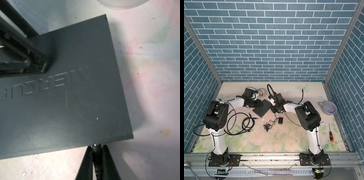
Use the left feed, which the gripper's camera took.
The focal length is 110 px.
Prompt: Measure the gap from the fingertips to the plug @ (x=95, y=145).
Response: 1.4 centimetres

